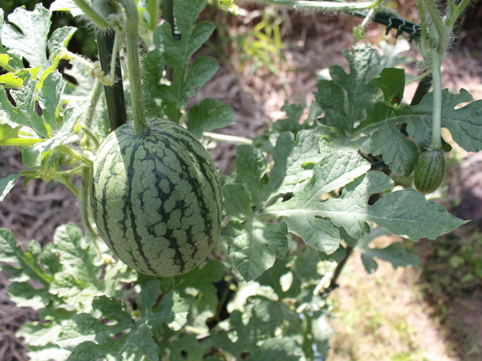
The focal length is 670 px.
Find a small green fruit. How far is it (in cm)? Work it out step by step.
Position in the image: (430, 171)
Edge pixels: (423, 192), (435, 150)
Apparent span = sqrt((435 - 423)^2 + (192 - 150)^2) = 44 px
True span: about 4.0 cm
Distance = focal length * true span / apparent span = 670 * 4.0 / 44 = 60.9 cm
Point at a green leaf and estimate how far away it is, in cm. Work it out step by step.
Position in the image: (318, 211)
Edge pixels: (300, 236), (354, 152)
Apparent span = sqrt((354 - 300)^2 + (236 - 152)^2) = 100 px
True span: about 9.0 cm
Distance = focal length * true span / apparent span = 670 * 9.0 / 100 = 60.3 cm
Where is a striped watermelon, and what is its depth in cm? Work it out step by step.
Position in the image: (156, 198)
Edge pixels: (130, 124), (177, 274)
Apparent span = sqrt((177 - 130)^2 + (274 - 124)^2) = 157 px
True span: about 12.8 cm
Distance = focal length * true span / apparent span = 670 * 12.8 / 157 = 54.6 cm
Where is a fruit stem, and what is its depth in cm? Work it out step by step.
Position in the image: (436, 102)
Edge pixels: (435, 49), (436, 150)
Apparent span = sqrt((436 - 435)^2 + (150 - 49)^2) = 101 px
True span: about 9.2 cm
Distance = focal length * true span / apparent span = 670 * 9.2 / 101 = 61.0 cm
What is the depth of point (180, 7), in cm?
64.1
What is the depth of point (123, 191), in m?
0.54
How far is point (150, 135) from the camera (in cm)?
54.6
